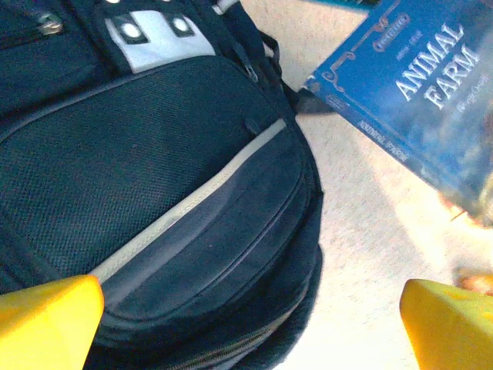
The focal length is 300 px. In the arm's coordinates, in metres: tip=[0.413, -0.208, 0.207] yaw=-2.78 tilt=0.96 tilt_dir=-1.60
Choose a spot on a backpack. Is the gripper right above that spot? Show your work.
Backpack: pixel (159, 176)
Going straight down, the gripper lands at: (159, 300)
Error right in the image ≈ -0.012 m
Error up in the image ≈ 0.081 m
Image right, in the arm's axes = (cos(yaw), sin(yaw)) = (cos(-2.78), sin(-2.78)) = (-0.935, -0.354)
Image up, in the arm's axes = (-sin(yaw), cos(yaw)) = (0.354, -0.935)
Move = error right × image right + error up × image up = -0.012 × (-0.935, -0.354) + 0.081 × (0.354, -0.935) = (0.040, -0.071) m
New position = tip + move = (0.413, -0.208) + (0.040, -0.071) = (0.453, -0.279) m
Distance to move = √(0.040² + (-0.071)²) = 0.081 m
Lined up (within 0.02 m)? 0.081 ≥ 0.02, so no
